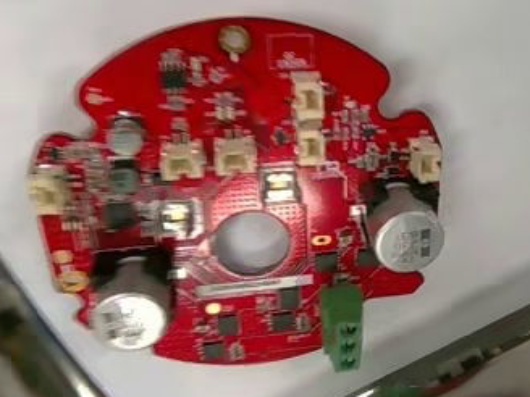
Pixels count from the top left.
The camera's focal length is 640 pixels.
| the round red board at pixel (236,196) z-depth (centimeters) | 14.5 |
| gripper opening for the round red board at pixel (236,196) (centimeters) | 8.9 |
